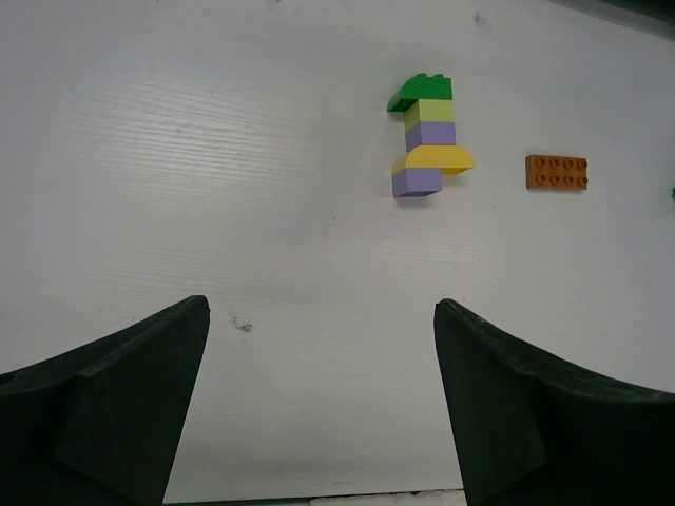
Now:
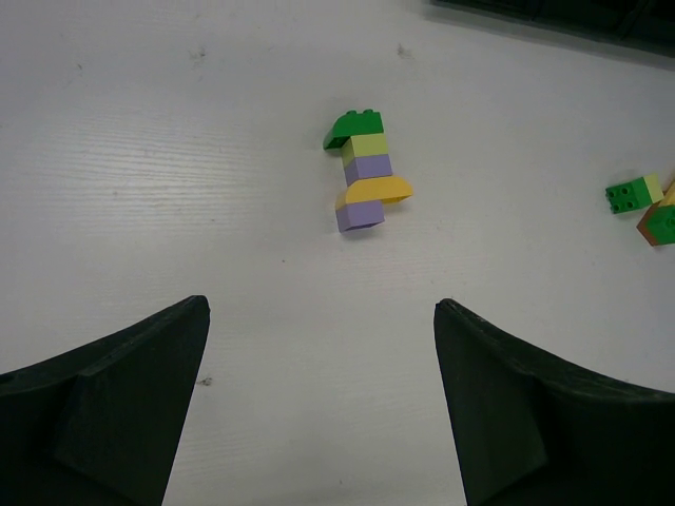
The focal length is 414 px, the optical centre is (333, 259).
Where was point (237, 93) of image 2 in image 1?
[308, 43]
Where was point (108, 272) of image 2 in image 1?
[163, 207]
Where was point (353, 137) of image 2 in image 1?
[421, 101]
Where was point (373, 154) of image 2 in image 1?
[439, 120]
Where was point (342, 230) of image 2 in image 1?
[396, 195]
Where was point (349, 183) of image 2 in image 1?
[409, 149]
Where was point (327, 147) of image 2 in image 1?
[391, 109]
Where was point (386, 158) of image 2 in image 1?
[451, 126]
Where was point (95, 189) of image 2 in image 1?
[159, 124]
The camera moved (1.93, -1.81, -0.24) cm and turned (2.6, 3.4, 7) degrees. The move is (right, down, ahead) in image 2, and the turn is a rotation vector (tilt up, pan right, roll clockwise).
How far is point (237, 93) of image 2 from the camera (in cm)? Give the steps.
In image 1: (308, 43)
Lens distortion: small
Corrected for the turn = (308, 43) rotated by (-2.6, -3.4, -7) degrees = (259, 71)
Parallax in x = 259 - 237 = 22 px
Pixels from centre = 259 - 333 = -74 px
Depth = (focal length · move right - pixels from centre · move ahead) / parallax = (414 · 1.93 - (-74) · (-0.24)) / 22 = (799.02 - 17.76) / 22 = 781.26 / 22 = 35.5 cm
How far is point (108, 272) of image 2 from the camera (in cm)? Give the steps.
In image 1: (163, 207)
Lens distortion: small
Corrected for the turn = (163, 207) rotated by (-2.6, -3.4, -7) degrees = (130, 248)
Parallax in y = 248 - 272 = -24 px
Pixels from centre = 248 - 259 = -11 px
Depth = (focal length · move down - pixels from centre · move ahead) / parallax = (414 · (-1.81) - (-11) · (-0.24)) / (-24) = (-749.34 - 2.64) / (-24) = -751.98 / (-24) = 31.3 cm
